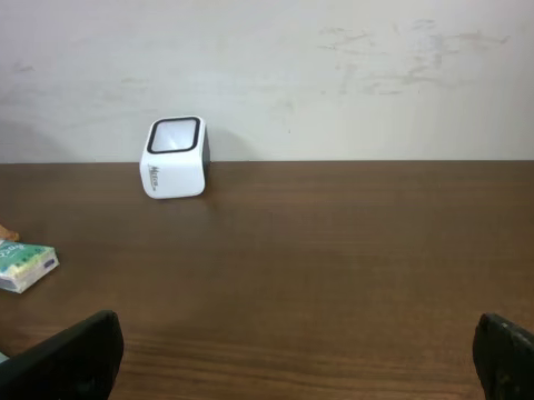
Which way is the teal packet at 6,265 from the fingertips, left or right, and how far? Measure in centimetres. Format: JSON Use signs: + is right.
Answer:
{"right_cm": -29.5}
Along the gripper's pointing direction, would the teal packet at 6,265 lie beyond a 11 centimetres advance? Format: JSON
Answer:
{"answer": true}
